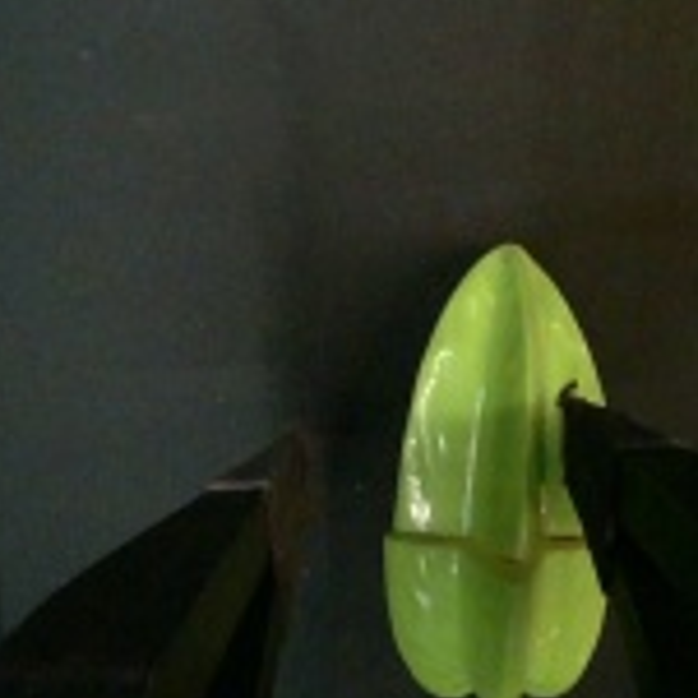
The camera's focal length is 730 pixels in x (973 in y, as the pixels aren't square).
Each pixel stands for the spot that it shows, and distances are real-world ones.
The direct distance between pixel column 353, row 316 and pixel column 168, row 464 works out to 5.0 cm.
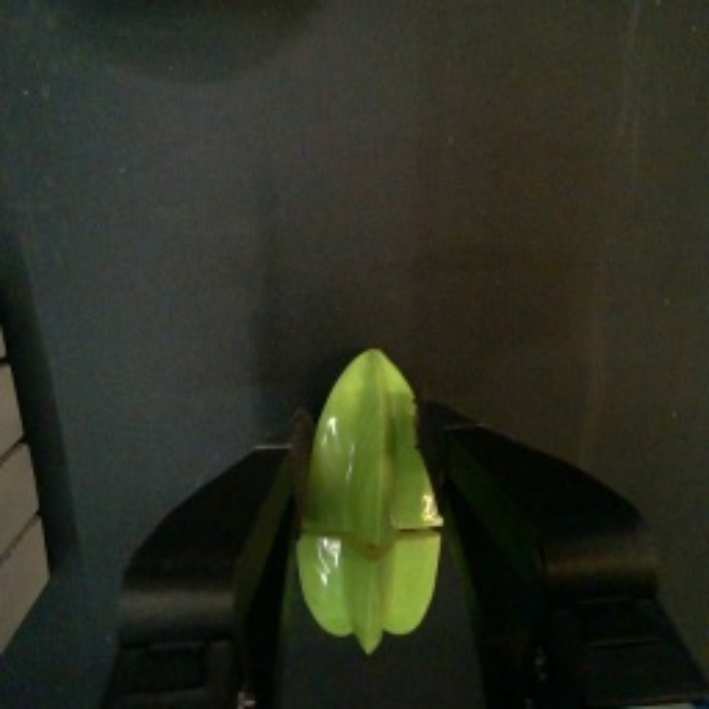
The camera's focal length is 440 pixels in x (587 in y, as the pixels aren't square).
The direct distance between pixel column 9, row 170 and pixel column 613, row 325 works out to 20.8 cm.
